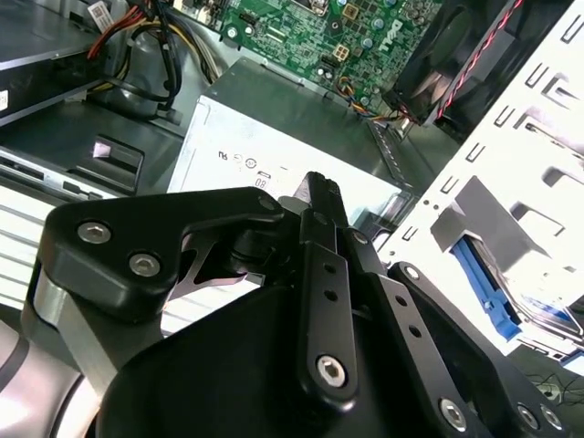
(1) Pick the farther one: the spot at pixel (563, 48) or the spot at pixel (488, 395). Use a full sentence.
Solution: In terms of distance to the camera, between the spot at pixel (563, 48) and the spot at pixel (488, 395) the larger belongs to the spot at pixel (563, 48).
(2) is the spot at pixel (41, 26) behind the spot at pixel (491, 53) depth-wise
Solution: yes
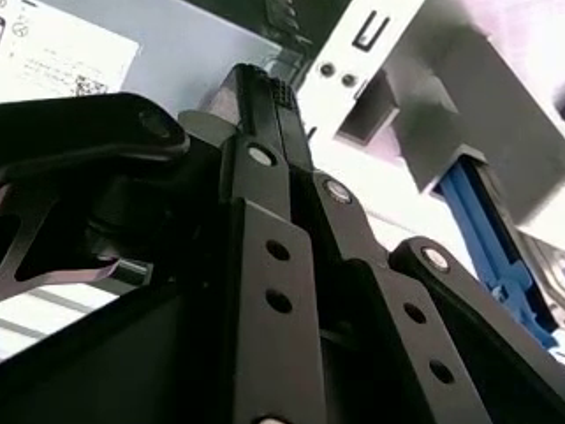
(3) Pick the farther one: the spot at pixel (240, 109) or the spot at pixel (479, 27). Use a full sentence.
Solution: In terms of distance to the camera, between the spot at pixel (240, 109) and the spot at pixel (479, 27) the larger belongs to the spot at pixel (479, 27).
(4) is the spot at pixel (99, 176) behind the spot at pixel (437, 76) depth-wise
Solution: no
